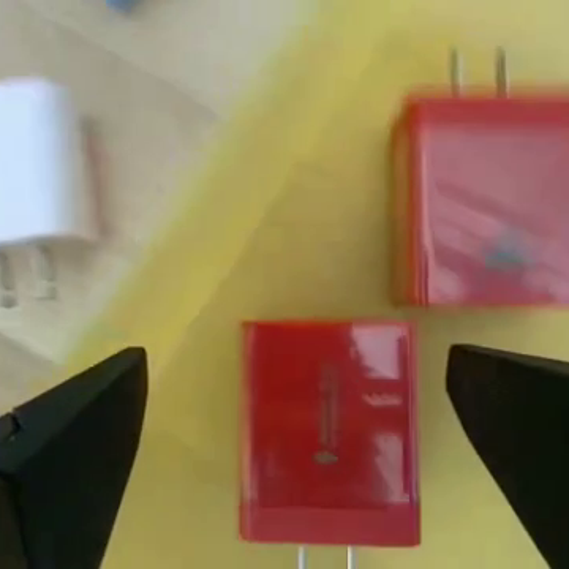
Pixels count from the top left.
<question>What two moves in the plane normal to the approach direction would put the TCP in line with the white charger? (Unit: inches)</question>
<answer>left by 3.0 in / up by 1.2 in</answer>
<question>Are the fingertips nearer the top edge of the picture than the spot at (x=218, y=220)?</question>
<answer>no</answer>
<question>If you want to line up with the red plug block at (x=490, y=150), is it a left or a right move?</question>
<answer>right</answer>
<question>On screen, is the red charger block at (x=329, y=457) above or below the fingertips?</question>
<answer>below</answer>
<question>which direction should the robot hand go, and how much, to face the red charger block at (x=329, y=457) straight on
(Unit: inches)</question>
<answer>right by 0.2 in / down by 0.9 in</answer>
